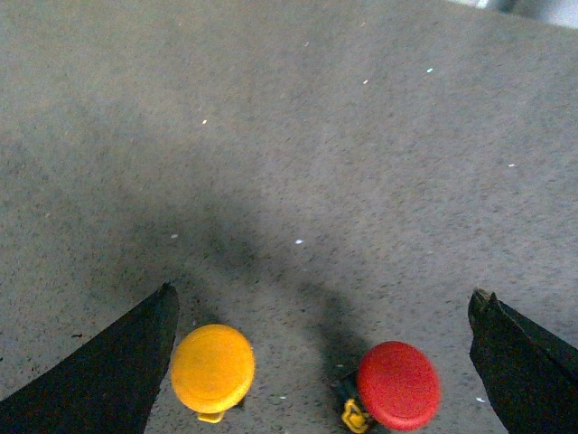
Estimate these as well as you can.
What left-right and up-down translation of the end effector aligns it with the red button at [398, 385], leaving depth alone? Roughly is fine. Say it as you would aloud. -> right by forty millimetres and down by seventy-four millimetres
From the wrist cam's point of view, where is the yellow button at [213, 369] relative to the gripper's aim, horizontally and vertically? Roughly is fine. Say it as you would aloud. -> left by forty-two millimetres and down by sixty-five millimetres
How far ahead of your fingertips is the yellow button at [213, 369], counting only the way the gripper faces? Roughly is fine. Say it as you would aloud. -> twenty-seven millimetres
